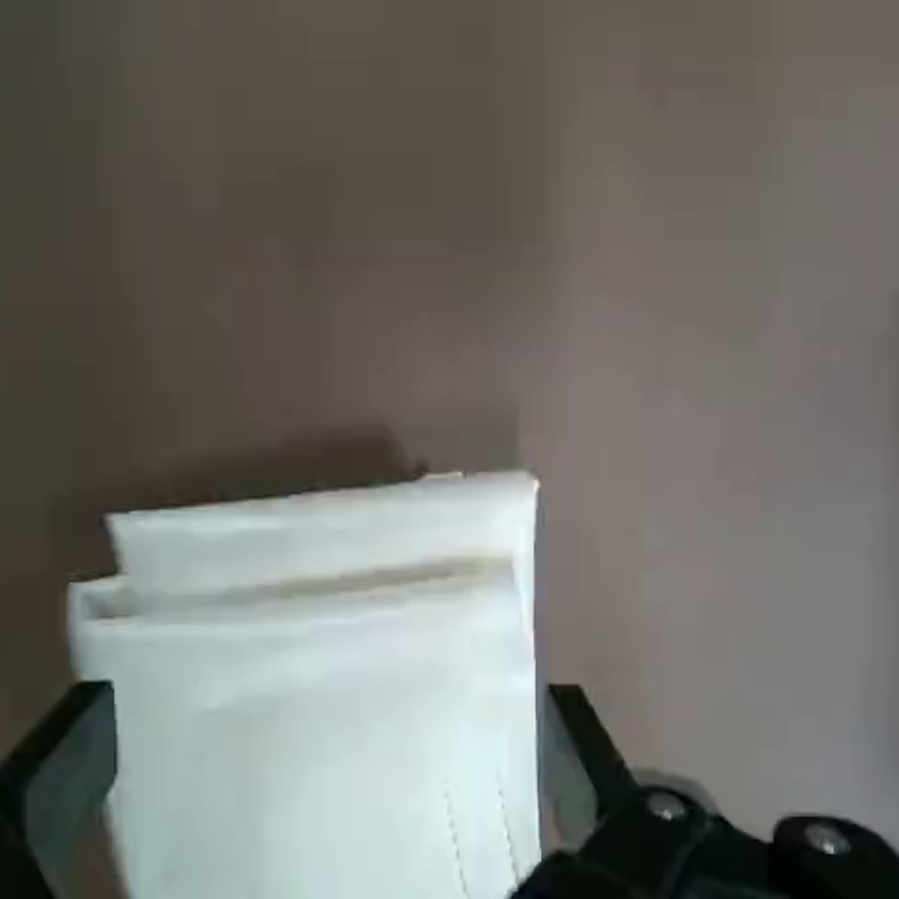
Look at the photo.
Need to know: does aligning with the cloth seen at (315,645) require a leftward move of the jaws? (Y/N) Y
What forward distance along the tool axis separates the fingertips from the cloth seen at (315,645) (cm)? Roughly is fine. Just the number. 12
